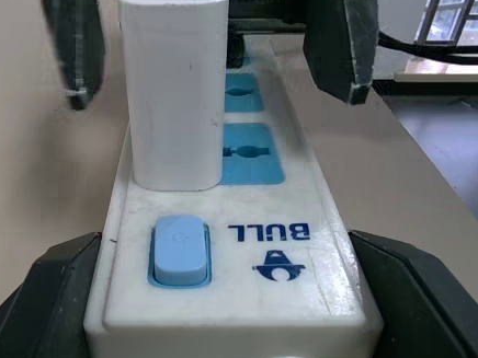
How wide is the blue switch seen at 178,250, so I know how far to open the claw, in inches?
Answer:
My estimate is 0.5 in.
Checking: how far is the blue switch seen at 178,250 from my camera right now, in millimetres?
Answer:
It's about 89 mm away.
